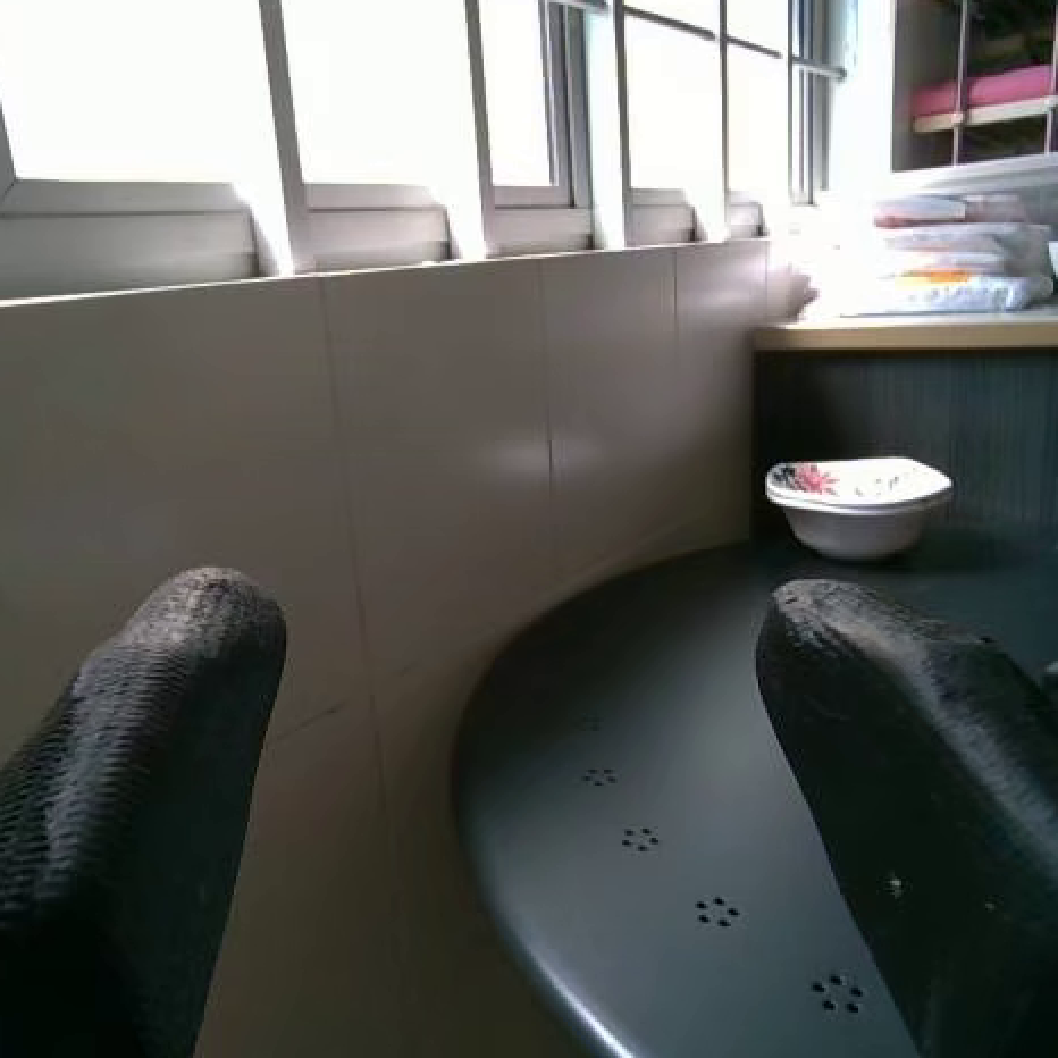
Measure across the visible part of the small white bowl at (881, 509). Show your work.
Actual size ≈ 10.5 cm
Opposite edges: (784, 509), (934, 509)
Size in pixels = 934 - 784 = 150 px
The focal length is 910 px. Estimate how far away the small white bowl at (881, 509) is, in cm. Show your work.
Depth = focal length · actual size / size in pixels = 910 · 10.5 / 150 = 63.7 cm
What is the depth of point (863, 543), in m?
0.67
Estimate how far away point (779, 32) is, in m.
0.93
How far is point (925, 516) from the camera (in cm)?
66.5
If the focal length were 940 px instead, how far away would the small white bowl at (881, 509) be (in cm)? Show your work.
Depth = focal length · actual size / size in pixels = 940 · 10.5 / 150 = 65.8 cm
